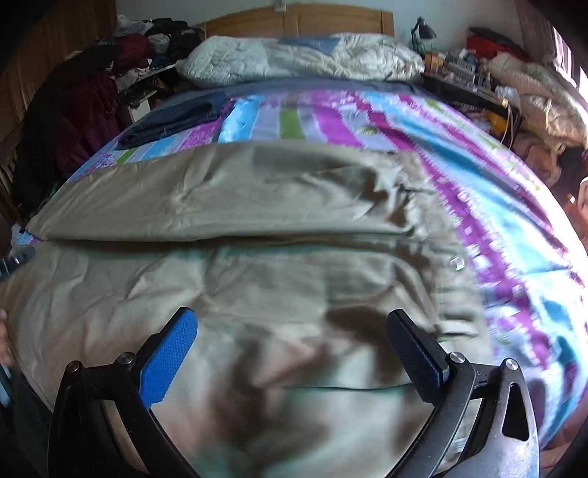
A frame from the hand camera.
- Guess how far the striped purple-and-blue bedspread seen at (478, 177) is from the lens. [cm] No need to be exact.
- About 29 cm.
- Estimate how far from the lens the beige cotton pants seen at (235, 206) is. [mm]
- About 256 mm.
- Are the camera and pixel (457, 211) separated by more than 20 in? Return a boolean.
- False
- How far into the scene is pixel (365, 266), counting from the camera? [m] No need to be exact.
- About 0.20 m.
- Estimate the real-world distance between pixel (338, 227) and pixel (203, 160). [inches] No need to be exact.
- About 9 in.
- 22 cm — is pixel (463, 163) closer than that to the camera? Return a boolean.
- False
